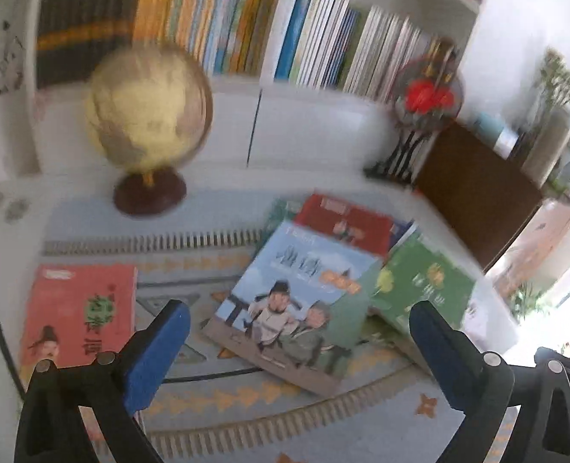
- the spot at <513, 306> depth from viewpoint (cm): 115.6
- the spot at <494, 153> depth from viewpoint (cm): 45.4
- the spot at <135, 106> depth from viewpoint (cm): 24.6
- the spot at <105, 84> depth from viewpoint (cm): 22.6
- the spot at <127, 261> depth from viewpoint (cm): 32.5
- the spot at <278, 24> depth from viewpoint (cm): 36.5
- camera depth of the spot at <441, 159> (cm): 63.7
